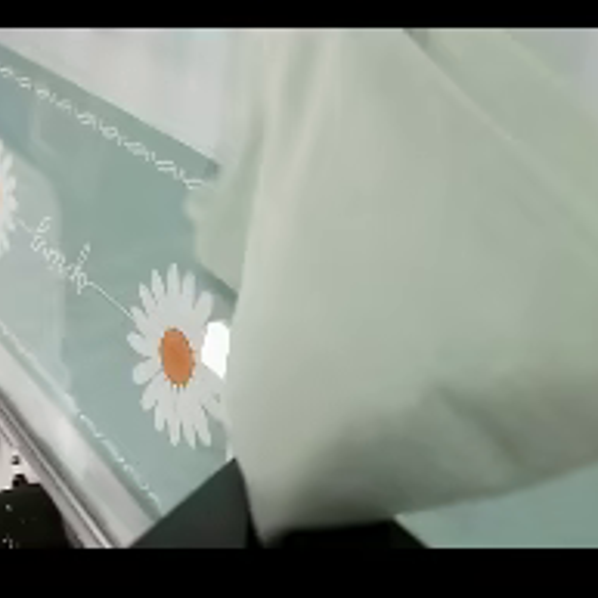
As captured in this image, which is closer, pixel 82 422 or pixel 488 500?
pixel 488 500

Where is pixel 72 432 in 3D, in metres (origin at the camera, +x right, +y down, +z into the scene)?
(-0.199, 0.117, 0.612)

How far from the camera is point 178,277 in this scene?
47.5cm

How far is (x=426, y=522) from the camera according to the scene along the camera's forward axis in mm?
347

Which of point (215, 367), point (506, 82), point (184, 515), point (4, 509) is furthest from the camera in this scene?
point (4, 509)

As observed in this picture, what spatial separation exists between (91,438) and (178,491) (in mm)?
126

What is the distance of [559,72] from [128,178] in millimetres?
314

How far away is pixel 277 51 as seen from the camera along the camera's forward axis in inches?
15.26

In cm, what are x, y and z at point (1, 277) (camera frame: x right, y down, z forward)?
(-29.5, -2.2, 69.3)

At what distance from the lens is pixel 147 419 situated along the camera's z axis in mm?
522

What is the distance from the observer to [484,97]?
0.318 meters

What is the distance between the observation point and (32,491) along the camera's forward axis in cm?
66.4

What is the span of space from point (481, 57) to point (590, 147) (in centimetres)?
6.1

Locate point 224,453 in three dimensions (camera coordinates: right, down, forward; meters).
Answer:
(-0.049, 0.101, 0.458)

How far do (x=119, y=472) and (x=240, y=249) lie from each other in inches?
9.49

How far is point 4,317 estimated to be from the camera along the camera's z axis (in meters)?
0.697

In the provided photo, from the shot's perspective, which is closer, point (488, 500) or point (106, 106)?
point (488, 500)

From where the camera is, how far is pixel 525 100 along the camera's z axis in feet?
0.997

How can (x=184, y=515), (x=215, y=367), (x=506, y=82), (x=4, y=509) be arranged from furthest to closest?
1. (x=4, y=509)
2. (x=215, y=367)
3. (x=506, y=82)
4. (x=184, y=515)

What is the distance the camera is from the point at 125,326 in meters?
0.531

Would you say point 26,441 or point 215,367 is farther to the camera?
point 26,441

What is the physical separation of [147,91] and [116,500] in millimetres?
320

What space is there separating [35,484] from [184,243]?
1.142ft
